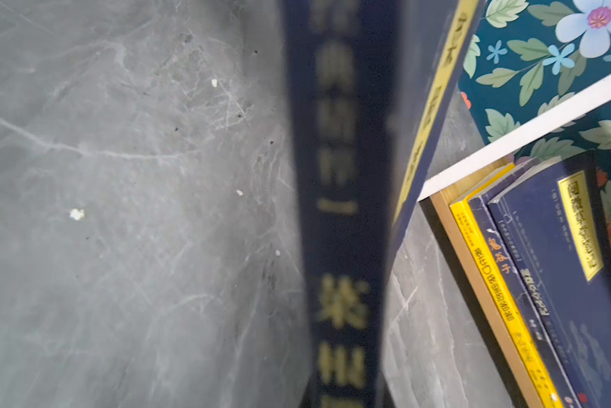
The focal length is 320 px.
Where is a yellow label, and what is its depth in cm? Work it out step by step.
Location: (573, 185)
Opposite edges: (570, 176), (592, 277)
Span in pixels = √((592 − 570)² + (277 − 176)²) = 103 px
True span ≈ 9.1 cm
Distance = focal length × true span ÷ span in pixels = 320 × 9.1 ÷ 103 = 28.3 cm
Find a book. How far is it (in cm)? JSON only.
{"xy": [549, 208], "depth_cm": 27.2}
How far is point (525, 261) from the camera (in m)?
0.238
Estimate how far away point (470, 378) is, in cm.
26.3
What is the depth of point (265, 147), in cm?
20.9
